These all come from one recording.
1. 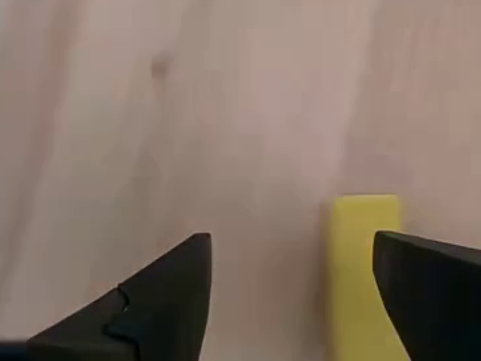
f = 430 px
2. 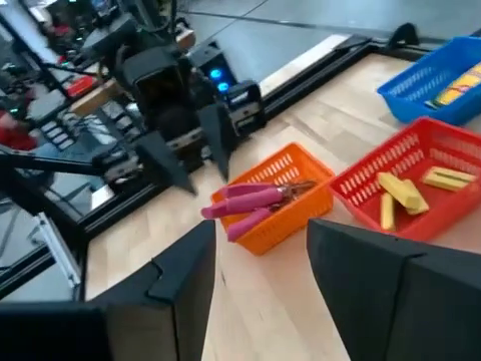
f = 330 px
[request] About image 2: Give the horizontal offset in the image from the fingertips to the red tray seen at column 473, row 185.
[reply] 22.1 cm to the right
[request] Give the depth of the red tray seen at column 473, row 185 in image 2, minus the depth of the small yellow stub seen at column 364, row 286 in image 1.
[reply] 18.9 cm
